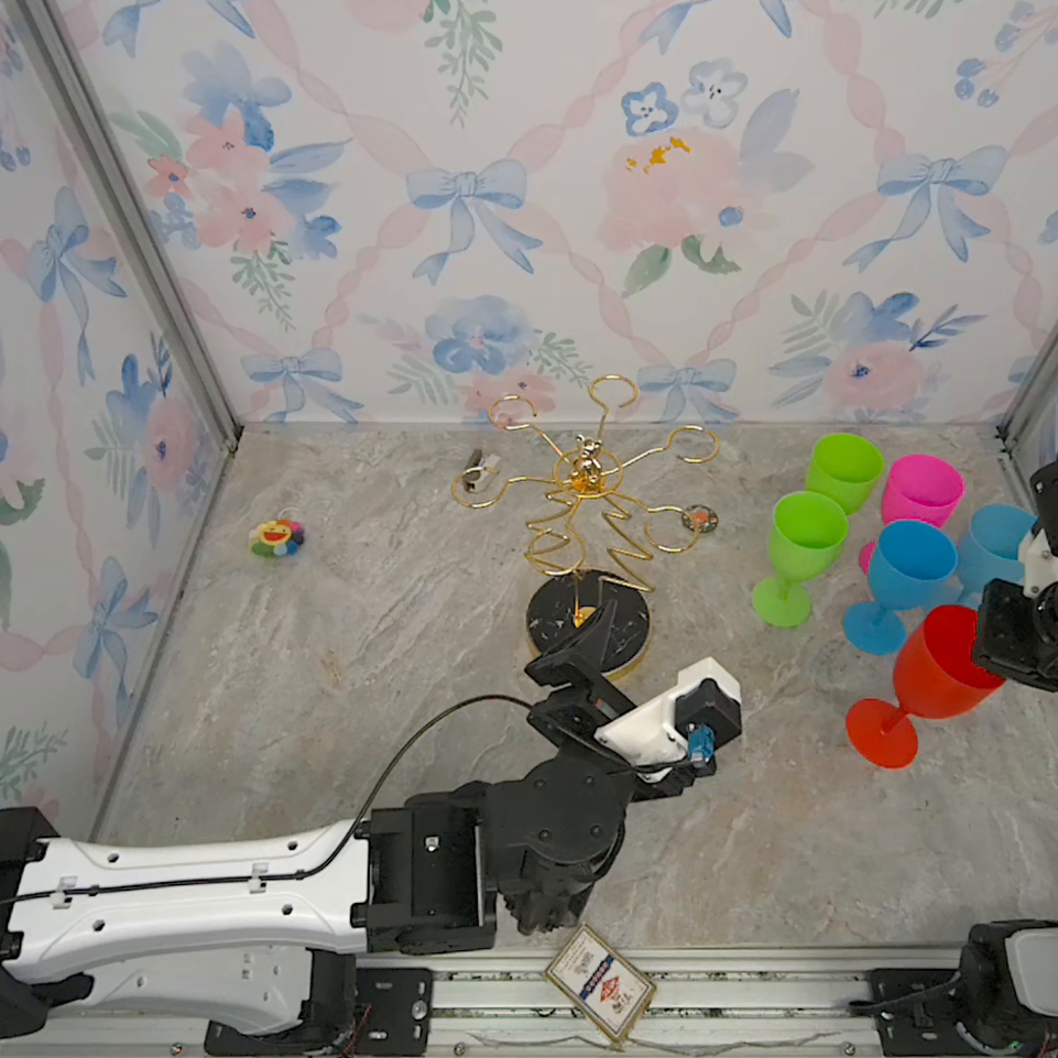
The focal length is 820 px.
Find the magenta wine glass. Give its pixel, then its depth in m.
(917, 486), 1.002 m
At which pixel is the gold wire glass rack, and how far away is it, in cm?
(603, 551), 86.9 cm
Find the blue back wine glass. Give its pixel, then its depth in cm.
(914, 567), 88.6 cm
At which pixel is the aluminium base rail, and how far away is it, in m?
(793, 1018), 0.769 m
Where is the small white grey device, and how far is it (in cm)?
(479, 462), 116.7 cm
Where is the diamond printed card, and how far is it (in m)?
(601, 981), 0.760 m
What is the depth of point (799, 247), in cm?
104.8
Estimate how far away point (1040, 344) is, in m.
1.15
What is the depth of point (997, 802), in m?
0.89
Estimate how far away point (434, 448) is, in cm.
121.0
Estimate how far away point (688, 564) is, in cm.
108.5
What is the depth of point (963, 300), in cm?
110.0
